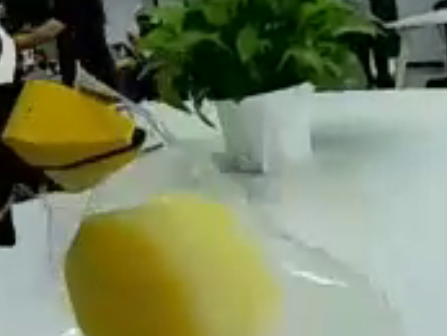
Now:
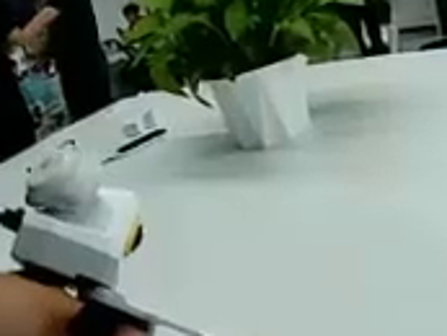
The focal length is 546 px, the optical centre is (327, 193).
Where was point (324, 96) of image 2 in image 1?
[327, 127]
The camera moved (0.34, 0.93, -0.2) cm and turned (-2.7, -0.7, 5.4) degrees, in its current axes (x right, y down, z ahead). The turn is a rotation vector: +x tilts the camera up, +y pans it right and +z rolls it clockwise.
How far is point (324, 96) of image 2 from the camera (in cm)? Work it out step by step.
Match in image 1: (327, 127)
Lens distortion: small
Without the rotation = (327, 127) rotated by (2.7, 0.7, -5.4) degrees = (326, 101)
Parallax in y = 101 − 96 = 5 px, too small to triangulate
Depth ≈ 106.4 cm
